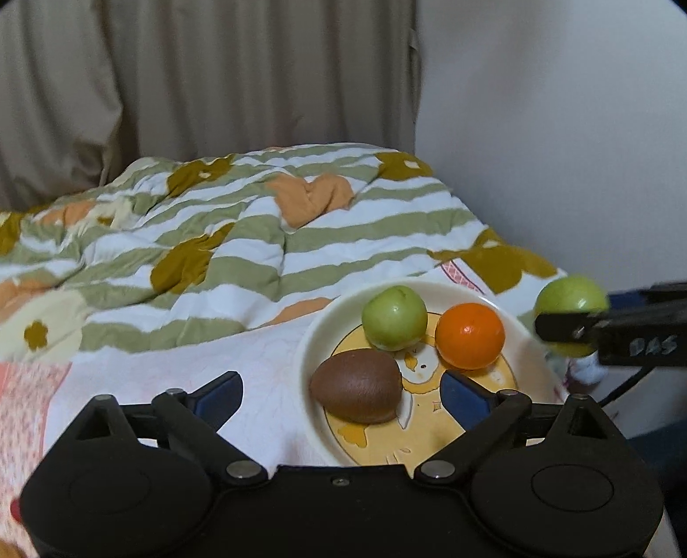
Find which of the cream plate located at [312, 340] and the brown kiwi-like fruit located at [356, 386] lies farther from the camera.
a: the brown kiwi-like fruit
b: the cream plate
b
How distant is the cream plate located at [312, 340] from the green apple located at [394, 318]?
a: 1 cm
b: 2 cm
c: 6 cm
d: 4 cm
c
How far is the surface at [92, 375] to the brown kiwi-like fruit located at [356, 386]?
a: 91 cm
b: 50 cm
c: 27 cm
c
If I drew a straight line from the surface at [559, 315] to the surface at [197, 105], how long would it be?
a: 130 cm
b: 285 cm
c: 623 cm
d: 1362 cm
a
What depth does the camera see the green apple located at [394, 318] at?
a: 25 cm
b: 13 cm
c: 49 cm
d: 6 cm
a
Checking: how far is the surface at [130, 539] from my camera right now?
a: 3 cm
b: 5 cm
a
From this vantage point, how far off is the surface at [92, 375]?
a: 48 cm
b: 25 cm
b
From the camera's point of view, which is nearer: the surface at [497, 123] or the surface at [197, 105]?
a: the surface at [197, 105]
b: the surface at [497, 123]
b
